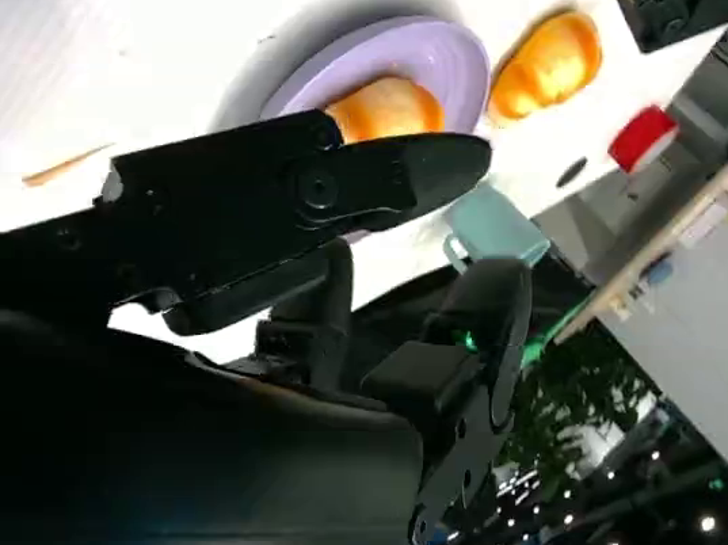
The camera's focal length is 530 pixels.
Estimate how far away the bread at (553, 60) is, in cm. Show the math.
Real size ≈ 9.8 cm
Edge pixels: (489, 111), (595, 29)
Apparent size = √((595 − 489)² + (111 − 29)²) = 134 px
Distance from the camera = focal length × real size ÷ apparent size = 530 × 9.8 ÷ 134 = 38.8 cm
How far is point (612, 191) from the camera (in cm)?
228.9
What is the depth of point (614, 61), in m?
0.542
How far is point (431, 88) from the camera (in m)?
0.361
